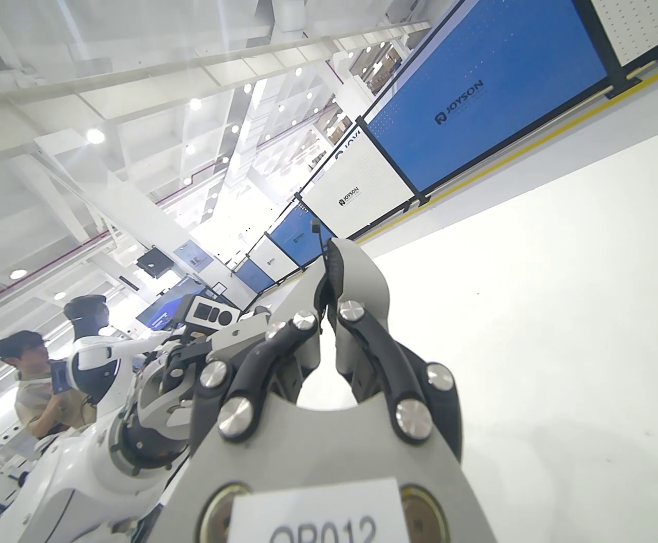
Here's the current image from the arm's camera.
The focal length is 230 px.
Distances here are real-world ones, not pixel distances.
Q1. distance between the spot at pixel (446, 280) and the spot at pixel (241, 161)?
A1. ~5.80 metres

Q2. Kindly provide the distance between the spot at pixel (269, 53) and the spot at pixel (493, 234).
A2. ~5.02 metres

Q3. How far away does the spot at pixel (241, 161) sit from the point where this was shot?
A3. ~5.15 metres

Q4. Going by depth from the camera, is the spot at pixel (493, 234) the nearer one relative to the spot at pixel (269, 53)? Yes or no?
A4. Yes

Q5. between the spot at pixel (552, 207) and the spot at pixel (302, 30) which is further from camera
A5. The spot at pixel (302, 30)

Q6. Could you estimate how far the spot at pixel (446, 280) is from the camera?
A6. ~0.38 metres

